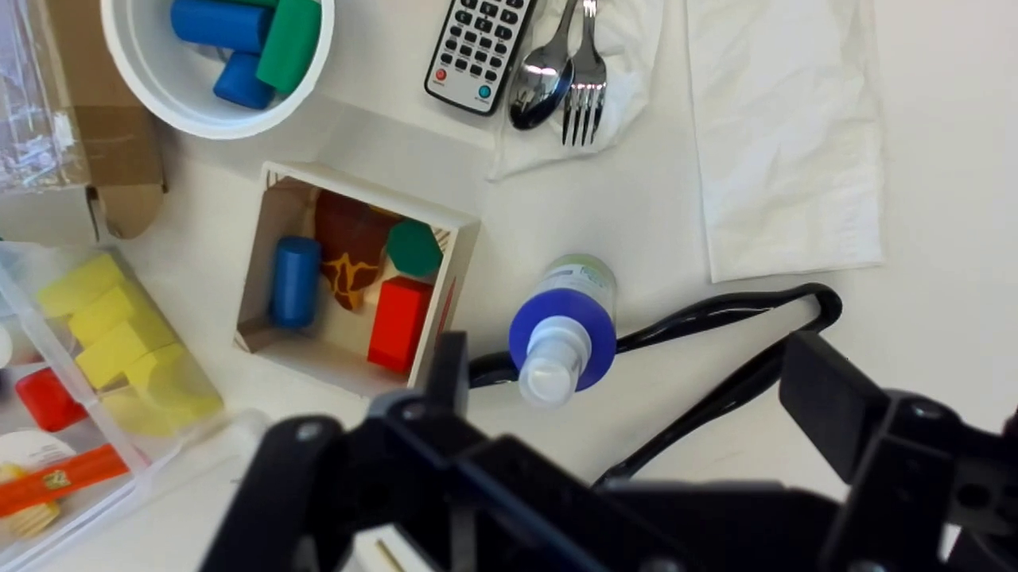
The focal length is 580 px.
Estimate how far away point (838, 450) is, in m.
0.133
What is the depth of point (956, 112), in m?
0.355
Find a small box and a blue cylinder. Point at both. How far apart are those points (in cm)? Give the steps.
Small box: at (358, 193), depth ~ 36.3 cm
Blue cylinder: at (296, 281), depth ~ 40.8 cm
Difference across the image ~ 7.8 cm
Depth difference = 40.8 - 36.3 = 4.5 cm
Straight-line distance = sqrt(difference across the image**2 + depth difference**2) = sqrt(7.8**2 + 4.5**2) = 9.0 cm
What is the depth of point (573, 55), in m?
0.370
